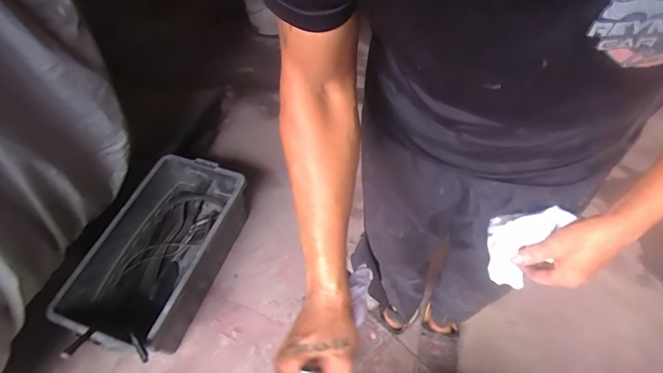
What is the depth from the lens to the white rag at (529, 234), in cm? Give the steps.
Edge pixels: (555, 205), (494, 282)
Real span across the view ≈ 15.0 cm
Span in pixels = √((555 - 494)² + (282 - 205)²) = 98 px
Focal length ≈ 390 px
Depth = focal length · real span / span in pixels = 390 · 15.0 / 98 = 59.7 cm
